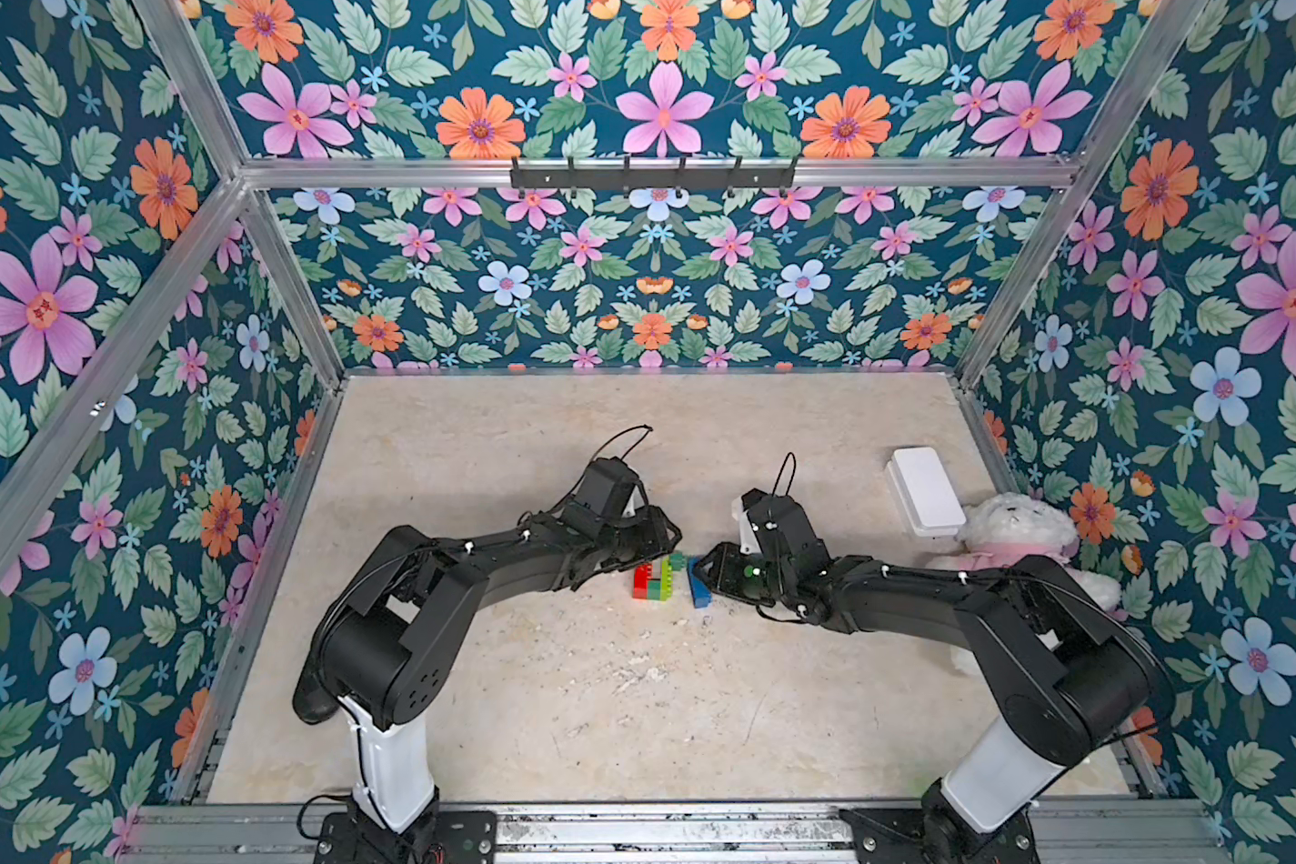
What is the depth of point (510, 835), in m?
0.76
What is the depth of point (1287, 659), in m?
0.69
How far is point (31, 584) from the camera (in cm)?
65.2
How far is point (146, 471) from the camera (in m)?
0.80
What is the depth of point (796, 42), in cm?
82.8
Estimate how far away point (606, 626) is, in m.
0.92
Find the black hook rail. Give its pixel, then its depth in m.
(520, 178), 0.929 m
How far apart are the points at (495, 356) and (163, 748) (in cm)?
75.6
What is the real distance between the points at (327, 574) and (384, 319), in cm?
45.3
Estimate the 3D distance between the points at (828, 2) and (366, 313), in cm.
84.0
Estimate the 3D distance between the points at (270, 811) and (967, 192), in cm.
125.1
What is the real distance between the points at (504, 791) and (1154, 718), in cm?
82.8
